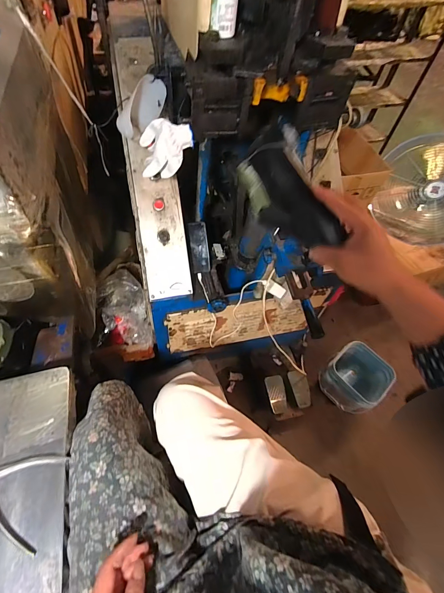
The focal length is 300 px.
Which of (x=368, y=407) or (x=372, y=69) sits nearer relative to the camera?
(x=368, y=407)

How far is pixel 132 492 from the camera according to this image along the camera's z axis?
49.2 centimetres

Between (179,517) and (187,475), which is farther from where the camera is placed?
(187,475)

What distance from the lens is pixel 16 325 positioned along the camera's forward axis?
2.131 ft

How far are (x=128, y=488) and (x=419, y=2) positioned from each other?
2.10 meters

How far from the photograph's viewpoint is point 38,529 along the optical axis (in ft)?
1.58

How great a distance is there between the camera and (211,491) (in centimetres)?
54.9

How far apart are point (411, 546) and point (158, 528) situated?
3.755 feet

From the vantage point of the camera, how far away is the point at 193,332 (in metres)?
1.06

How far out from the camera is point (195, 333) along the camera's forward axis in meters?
1.07

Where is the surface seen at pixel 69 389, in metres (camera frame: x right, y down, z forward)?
(-0.300, 0.177, 0.590)

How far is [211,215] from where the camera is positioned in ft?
3.73

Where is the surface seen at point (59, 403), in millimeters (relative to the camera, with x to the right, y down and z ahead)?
(-308, 197, 571)

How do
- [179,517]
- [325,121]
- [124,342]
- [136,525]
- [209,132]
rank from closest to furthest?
[136,525], [179,517], [209,132], [325,121], [124,342]

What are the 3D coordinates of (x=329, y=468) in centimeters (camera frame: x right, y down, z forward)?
(42.4, 67.9, 135.5)

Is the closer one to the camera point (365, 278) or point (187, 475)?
point (365, 278)

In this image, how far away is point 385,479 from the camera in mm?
1251

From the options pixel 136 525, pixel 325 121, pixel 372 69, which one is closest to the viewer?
pixel 136 525

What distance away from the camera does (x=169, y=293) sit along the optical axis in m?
0.86

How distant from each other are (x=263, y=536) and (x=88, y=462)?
0.906 feet

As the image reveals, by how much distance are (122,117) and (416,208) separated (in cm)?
142.6

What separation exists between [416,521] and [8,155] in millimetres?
1558

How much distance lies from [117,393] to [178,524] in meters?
0.27
